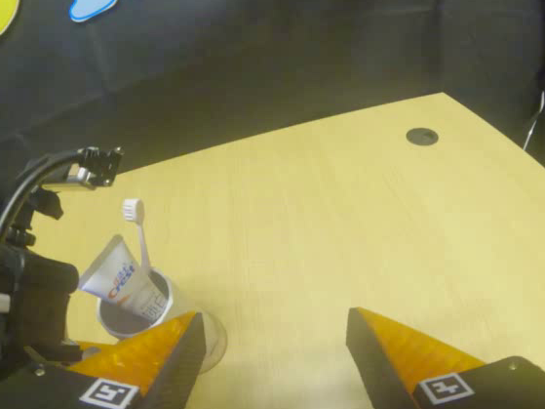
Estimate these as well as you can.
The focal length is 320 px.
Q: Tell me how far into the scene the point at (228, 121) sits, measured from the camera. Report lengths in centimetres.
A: 57.9
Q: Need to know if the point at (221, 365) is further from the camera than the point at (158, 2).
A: no
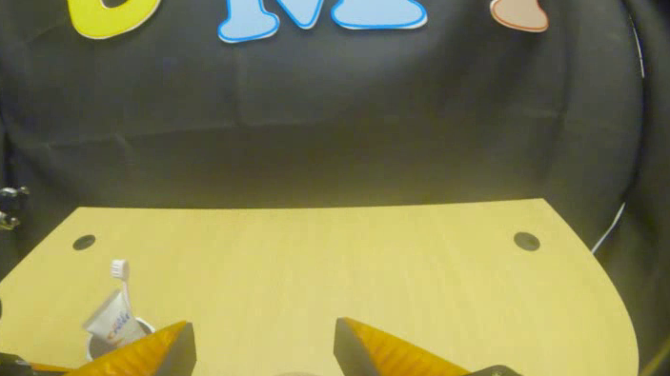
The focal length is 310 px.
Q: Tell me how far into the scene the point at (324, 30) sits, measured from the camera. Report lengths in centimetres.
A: 46.0
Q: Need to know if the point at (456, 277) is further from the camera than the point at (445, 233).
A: no
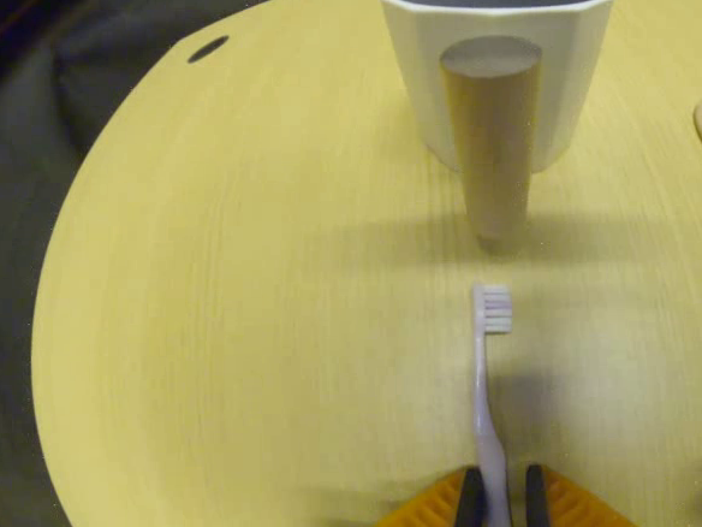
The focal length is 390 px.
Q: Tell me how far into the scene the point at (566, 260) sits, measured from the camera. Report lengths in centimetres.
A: 14.0
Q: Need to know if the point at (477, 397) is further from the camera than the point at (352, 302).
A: no
